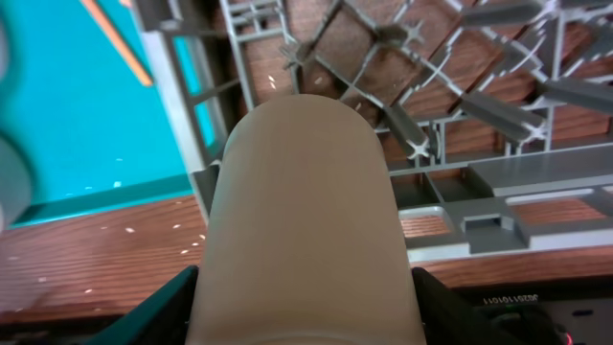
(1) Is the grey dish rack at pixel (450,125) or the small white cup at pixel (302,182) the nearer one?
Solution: small white cup
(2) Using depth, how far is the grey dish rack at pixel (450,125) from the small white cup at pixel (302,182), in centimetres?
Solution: 18.2
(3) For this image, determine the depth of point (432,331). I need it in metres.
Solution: 0.075
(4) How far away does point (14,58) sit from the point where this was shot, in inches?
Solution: 9.5
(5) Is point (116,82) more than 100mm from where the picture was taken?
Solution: Yep.
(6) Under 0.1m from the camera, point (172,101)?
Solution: Nope.
